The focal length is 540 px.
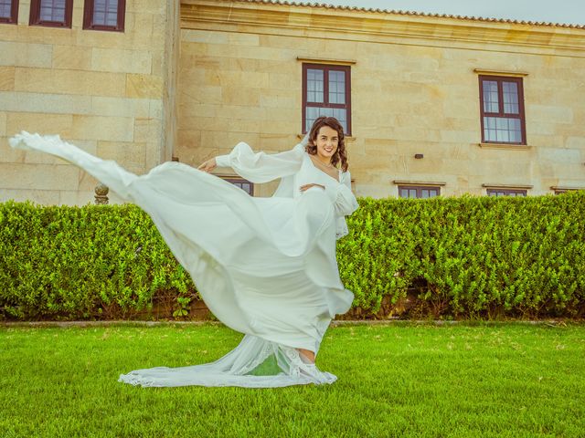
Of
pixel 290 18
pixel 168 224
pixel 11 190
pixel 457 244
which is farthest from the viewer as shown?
pixel 290 18

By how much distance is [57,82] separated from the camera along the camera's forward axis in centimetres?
1206

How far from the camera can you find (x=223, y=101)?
15.0 m

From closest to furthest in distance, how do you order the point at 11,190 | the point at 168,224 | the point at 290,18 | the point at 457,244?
the point at 168,224 < the point at 457,244 < the point at 11,190 < the point at 290,18

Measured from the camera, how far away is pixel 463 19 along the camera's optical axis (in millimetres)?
15820

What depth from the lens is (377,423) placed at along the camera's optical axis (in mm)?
3322

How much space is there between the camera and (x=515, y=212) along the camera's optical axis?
938 centimetres

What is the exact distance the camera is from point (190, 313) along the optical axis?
9.12 metres

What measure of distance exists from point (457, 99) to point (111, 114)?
32.5ft

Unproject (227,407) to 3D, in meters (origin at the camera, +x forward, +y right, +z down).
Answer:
(3.63, -0.44, 1.27)

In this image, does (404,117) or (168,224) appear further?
(404,117)

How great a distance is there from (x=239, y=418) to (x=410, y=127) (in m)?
13.5

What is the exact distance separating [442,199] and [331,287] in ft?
17.8

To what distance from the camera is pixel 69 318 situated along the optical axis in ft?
29.0

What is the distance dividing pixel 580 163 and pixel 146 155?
12.8m

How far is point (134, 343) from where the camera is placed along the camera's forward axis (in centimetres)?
650

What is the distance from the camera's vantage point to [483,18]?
15.9 metres

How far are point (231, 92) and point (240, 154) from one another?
10.5 metres

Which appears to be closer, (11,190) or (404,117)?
(11,190)

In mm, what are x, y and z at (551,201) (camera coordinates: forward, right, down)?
(9383, 4510, -310)

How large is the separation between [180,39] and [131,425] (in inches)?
527

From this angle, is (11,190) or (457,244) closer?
(457,244)

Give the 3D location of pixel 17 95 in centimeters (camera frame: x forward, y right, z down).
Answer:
(1195, -609, -275)
